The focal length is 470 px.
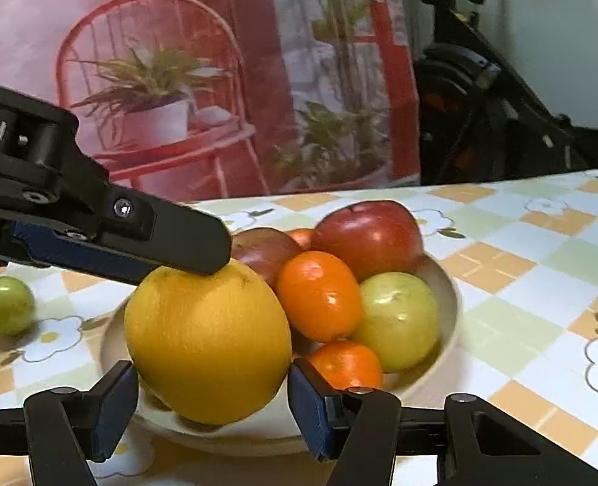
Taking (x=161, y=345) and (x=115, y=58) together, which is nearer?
(x=161, y=345)

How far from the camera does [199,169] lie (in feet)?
3.32

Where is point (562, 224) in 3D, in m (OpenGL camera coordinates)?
(0.216, 0.016, -0.339)

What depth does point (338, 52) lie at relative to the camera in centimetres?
109.8

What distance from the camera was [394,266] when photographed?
0.782 ft

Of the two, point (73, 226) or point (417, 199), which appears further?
point (417, 199)

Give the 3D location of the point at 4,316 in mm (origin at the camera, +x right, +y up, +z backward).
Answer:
(-202, -50, -276)

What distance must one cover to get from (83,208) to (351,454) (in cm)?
8.0

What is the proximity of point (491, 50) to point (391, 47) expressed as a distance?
0.27 metres

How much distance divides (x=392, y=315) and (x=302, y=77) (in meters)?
0.97

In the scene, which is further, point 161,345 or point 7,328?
point 7,328

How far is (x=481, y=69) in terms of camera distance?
1107mm

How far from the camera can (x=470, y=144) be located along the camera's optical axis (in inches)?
48.83

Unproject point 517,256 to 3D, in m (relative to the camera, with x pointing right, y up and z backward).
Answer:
(0.155, -0.008, -0.306)

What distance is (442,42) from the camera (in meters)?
1.21

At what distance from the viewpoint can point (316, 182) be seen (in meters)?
1.18

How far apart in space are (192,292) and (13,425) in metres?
0.06

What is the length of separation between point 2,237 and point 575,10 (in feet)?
4.63

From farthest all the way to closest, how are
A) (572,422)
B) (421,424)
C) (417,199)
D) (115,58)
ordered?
(115,58), (417,199), (572,422), (421,424)

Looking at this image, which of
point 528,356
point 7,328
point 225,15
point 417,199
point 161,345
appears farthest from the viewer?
point 225,15

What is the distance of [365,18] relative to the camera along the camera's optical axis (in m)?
1.10

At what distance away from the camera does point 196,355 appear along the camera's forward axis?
122 mm

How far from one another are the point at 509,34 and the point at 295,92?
766 millimetres
